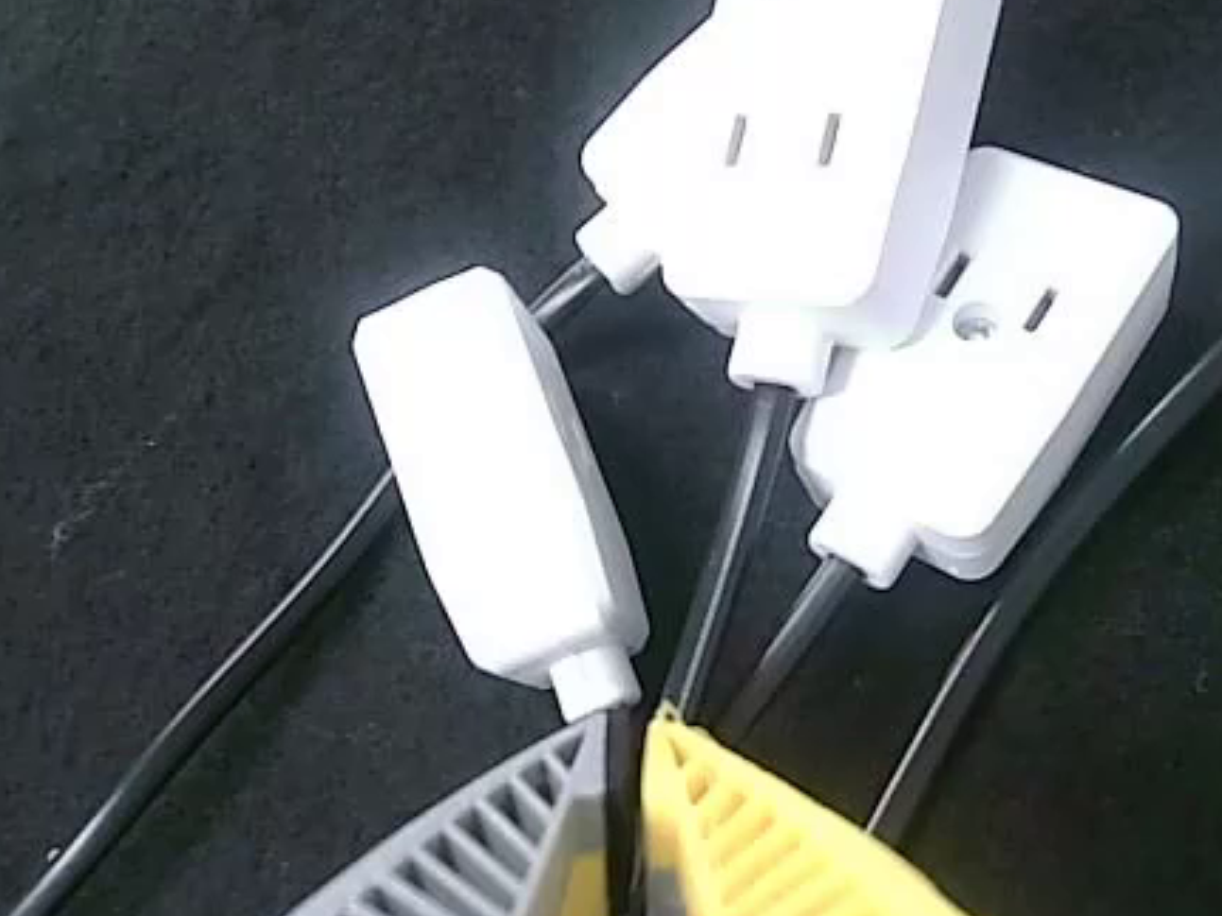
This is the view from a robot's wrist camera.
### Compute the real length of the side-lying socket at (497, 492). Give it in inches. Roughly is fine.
2 inches

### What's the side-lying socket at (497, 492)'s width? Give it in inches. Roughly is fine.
1 inch

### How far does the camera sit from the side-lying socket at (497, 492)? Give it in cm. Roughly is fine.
16 centimeters

